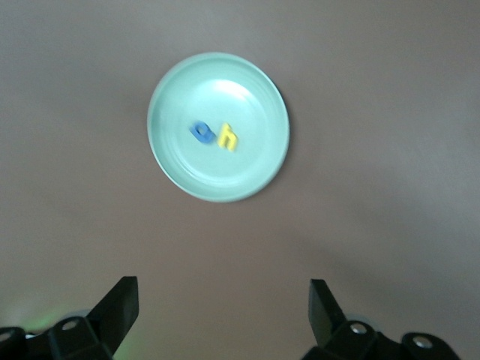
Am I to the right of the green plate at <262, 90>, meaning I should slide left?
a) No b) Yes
a
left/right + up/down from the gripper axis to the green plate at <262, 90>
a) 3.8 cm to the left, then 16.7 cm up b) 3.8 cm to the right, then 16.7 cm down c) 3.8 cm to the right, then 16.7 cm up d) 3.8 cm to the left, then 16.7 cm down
c
